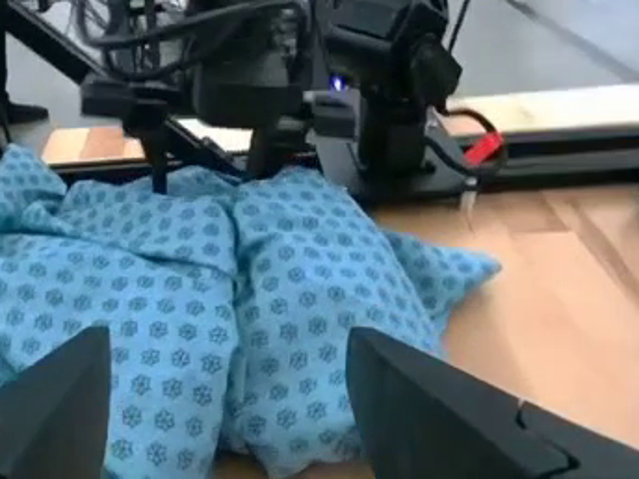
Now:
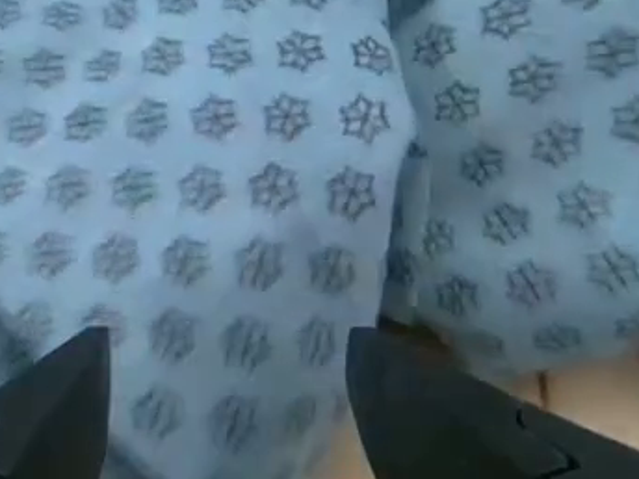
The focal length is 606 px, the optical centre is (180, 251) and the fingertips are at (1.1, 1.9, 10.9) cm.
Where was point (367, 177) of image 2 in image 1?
[218, 358]
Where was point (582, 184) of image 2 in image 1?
[308, 377]
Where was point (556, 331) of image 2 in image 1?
[298, 442]
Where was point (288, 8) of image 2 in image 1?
[191, 290]
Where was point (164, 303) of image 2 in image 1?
[129, 401]
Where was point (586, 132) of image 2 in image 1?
[309, 356]
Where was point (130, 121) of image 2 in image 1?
[121, 328]
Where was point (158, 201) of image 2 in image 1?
[131, 360]
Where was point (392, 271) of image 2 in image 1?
[228, 408]
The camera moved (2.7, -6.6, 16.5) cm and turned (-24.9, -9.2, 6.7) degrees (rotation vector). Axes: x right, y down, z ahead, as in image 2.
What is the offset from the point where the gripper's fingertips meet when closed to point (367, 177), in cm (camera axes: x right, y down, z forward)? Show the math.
In image 1: (218, 358)
Lens distortion: small
With the camera's turn undone = (218, 358) rotated by (24.9, 9.2, -6.7) degrees = (318, 78)
Shift in y = 78 - 177 = -99 px
Pixels from centre = 78 - 251 = -173 px
Depth = (focal length * move down - pixels from centre * move ahead) / shift = (606 * (-6.6) - (-173) * 16.5) / (-99) = (-3999.6 - (-2854.5)) / (-99) = -1145.1 / (-99) = 11.6 cm
Right of the camera = (x - centre x) * depth / focal length = (367 - 180) * 11.6 / 606 = 3.6 cm
Down from the camera = (y - centre y) * depth / focal length = (177 - 251) * 11.6 / 606 = -1.4 cm
From the fingertips = (right, down, depth) - fingertips = (3.6, -1.4, 11.6) - (1.1, 1.9, 10.9) = (2.5, -3.3, 0.7) cm
Between the fingers? no
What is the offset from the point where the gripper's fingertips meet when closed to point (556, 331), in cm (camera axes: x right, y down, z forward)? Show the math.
In image 1: (298, 442)
Lens distortion: small
With the camera's turn undone = (298, 442) rotated by (24.9, 9.2, -6.7) degrees = (405, 154)
Shift in y = 154 - 331 = -177 px
Pixels from centre = 154 - 251 = -97 px
Depth = (focal length * move down - pixels from centre * move ahead) / shift = (606 * (-6.6) - (-97) * 16.5) / (-177) = (-3999.6 - (-1600.5)) / (-177) = -2399.1 / (-177) = 13.6 cm
Right of the camera = (x - centre x) * depth / focal length = (556 - 180) * 13.6 / 606 = 8.4 cm
Down from the camera = (y - centre y) * depth / focal length = (331 - 251) * 13.6 / 606 = 1.8 cm
From the fingertips = (right, down, depth) - fingertips = (8.4, 1.8, 13.6) - (1.1, 1.9, 10.9) = (7.3, -0.1, 2.7) cm
Between the fingers? no
